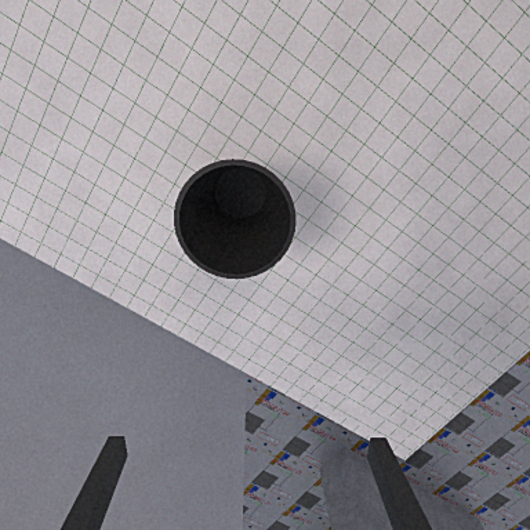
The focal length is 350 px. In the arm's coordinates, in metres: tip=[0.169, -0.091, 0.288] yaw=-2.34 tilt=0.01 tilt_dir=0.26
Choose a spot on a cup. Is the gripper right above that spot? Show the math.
Cup: at (235, 218)
Spot straight below the gripper: (250, 261)
Gap right in the image ≈ -0.013 m
Gap up in the image ≈ 0.041 m
Image right, in the arm's axes = (cos(yaw), sin(yaw)) = (cos(-2.34), sin(-2.34)) = (-0.696, -0.718)
Image up, in the arm's axes = (-sin(yaw), cos(yaw)) = (0.718, -0.696)
Move = gap right · image right + gap up · image up = -0.013 · (-0.696, -0.718) + 0.041 · (0.718, -0.696) = (0.038, -0.019) m
New position = tip + move = (0.169, -0.091) + (0.038, -0.019) = (0.207, -0.110) m
Length of the move = √(0.038² + (-0.019)²) = 0.042 m
Lined up (within 0.02 m)? 0.042 ≥ 0.02, so no
